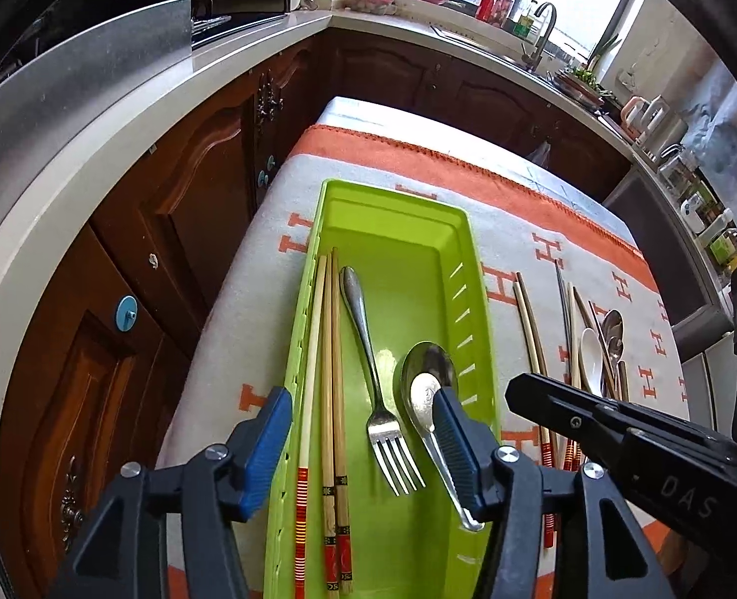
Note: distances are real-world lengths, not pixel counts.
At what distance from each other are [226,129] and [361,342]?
0.376 metres

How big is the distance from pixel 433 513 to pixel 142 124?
0.349m

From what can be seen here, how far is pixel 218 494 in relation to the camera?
0.057 m

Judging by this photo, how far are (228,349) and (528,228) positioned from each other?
1.120 ft

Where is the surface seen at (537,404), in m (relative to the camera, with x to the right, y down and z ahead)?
(0.073, 0.043, 0.111)

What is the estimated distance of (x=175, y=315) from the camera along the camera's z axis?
34.8cm

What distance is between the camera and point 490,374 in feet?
0.540

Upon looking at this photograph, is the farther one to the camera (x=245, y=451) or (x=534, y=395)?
(x=534, y=395)

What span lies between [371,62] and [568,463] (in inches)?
37.28

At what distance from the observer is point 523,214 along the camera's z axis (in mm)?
344

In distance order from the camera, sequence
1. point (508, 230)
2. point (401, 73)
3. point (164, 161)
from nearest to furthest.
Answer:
point (164, 161) < point (508, 230) < point (401, 73)

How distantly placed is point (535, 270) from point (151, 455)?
1.717 feet

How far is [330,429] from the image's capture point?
16.5 centimetres

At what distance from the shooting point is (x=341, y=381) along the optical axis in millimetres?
183

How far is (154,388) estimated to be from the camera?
0.308 meters

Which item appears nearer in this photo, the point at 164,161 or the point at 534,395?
the point at 534,395

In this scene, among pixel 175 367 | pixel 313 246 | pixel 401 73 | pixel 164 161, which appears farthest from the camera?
pixel 401 73

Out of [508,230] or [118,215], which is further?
[508,230]

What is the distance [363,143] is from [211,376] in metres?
0.303

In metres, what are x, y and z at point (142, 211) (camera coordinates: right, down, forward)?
(-0.218, -0.090, 0.230)

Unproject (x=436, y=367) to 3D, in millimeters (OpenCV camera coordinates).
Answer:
(44, 43, 190)

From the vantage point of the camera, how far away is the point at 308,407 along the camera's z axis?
0.168m

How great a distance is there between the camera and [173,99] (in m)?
0.187
